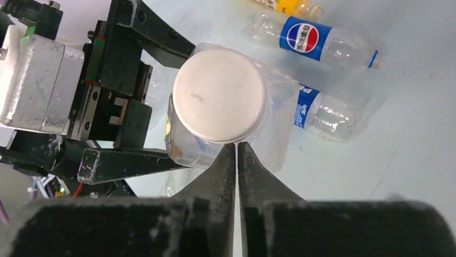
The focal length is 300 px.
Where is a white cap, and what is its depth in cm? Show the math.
Position in the image: (219, 86)
Edges: (172, 95), (265, 95)
Size in pixels = 265 - 172 = 93 px
Physical size: about 3.7 cm
Depth = focal length * physical size / size in pixels = 300 * 3.7 / 93 = 11.9 cm
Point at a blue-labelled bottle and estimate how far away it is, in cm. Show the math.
Position in the image: (328, 116)
Edges: (318, 135), (333, 96)
Size in pixels = sqrt((333 - 318)^2 + (135 - 96)^2) = 42 px
Physical size: about 6.0 cm
Depth = focal length * physical size / size in pixels = 300 * 6.0 / 42 = 42.9 cm
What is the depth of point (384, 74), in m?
0.480
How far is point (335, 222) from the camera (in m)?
0.033
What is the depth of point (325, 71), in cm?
50.8
